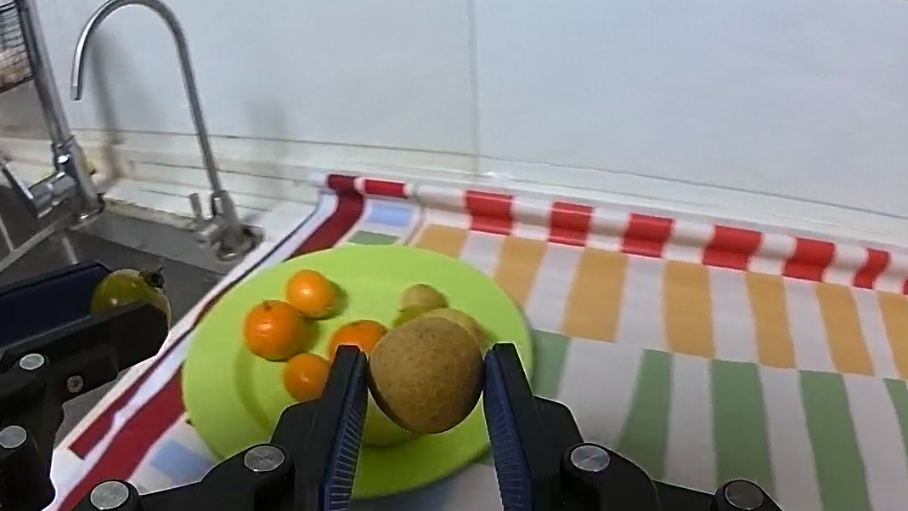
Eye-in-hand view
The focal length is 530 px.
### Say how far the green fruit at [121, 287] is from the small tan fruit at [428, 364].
10.6 centimetres.

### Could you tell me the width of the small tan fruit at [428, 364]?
2.5 centimetres.

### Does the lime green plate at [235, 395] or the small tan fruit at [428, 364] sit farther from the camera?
The lime green plate.

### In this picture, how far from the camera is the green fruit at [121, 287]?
14.8 centimetres.

